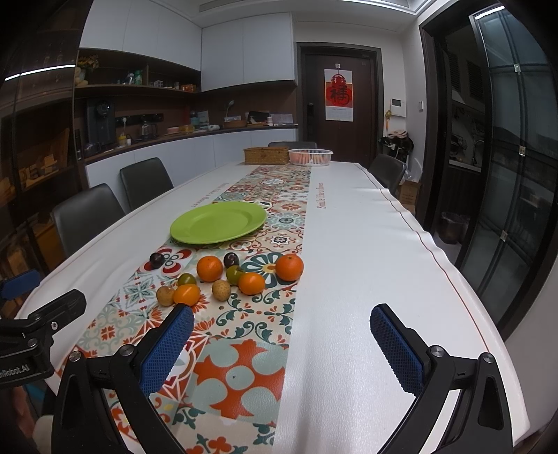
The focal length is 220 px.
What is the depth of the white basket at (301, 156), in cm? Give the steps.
Real size: about 23.7 cm
Edge pixels: (289, 157), (331, 157)
Size in the image = 331 - 289 = 42 px
Depth = focal length * real size / size in the image = 220 * 23.7 / 42 = 124.1 cm
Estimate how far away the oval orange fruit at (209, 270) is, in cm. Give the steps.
Real size: about 3.8 cm
Edge pixels: (209, 255), (209, 282)
Size in the image = 282 - 255 = 27 px
Depth = focal length * real size / size in the image = 220 * 3.8 / 27 = 31.0 cm
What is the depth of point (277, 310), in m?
0.258
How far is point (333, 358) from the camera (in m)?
0.193
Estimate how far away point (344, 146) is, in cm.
234.8
